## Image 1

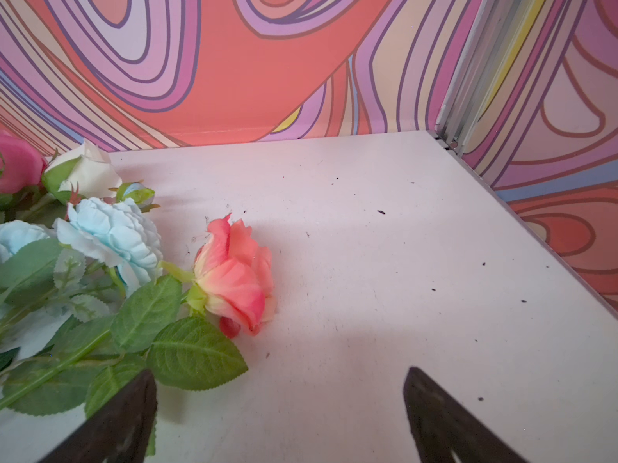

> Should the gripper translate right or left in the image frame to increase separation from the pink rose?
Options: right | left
right
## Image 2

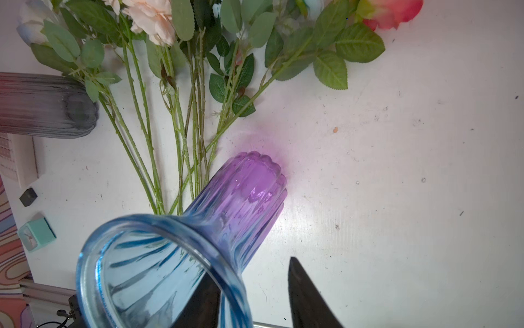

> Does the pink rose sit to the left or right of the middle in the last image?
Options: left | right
right
